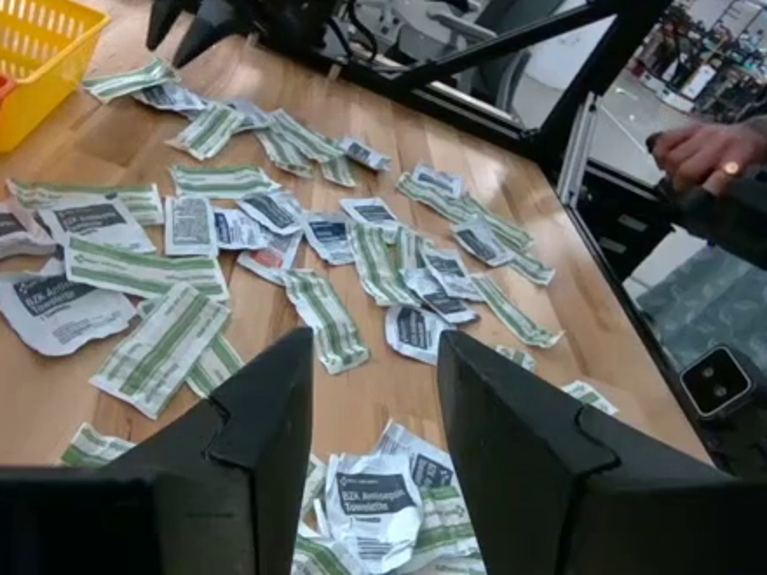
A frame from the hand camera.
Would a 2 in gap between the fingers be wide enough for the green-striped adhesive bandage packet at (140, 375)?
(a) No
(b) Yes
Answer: b
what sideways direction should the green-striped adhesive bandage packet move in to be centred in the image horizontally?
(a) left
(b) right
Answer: b
